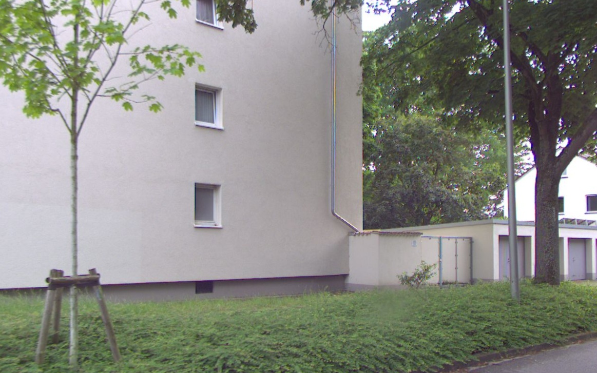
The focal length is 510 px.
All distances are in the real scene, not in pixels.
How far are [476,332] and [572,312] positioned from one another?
2880 mm

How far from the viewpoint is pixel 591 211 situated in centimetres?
4125

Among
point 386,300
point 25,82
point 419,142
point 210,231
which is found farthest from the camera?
point 419,142

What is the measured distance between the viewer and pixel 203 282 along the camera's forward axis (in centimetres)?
1406

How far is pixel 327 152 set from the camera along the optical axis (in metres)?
17.4

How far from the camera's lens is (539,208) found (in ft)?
40.5

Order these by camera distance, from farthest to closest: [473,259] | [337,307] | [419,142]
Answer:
[419,142] > [473,259] > [337,307]

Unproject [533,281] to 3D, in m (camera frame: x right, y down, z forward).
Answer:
(5.29, 2.10, 11.82)

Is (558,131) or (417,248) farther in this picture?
(417,248)

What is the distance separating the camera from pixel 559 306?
9610mm

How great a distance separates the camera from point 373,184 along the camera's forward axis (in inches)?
1427

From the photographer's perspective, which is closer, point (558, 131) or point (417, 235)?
point (558, 131)

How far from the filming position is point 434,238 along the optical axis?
62.5ft

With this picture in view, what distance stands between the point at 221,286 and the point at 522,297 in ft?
25.9

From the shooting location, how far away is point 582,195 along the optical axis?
138 ft

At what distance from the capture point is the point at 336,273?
17.6 m

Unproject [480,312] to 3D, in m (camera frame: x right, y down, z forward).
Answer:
(2.83, 1.90, 8.03)

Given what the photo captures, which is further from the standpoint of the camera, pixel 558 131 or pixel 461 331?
pixel 558 131

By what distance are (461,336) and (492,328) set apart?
0.75m

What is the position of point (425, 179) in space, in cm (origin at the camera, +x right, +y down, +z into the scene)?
(684, -33, 2850)

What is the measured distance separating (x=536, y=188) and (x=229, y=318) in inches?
358

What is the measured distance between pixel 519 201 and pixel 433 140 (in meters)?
19.1

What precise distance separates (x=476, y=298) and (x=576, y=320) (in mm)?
2409
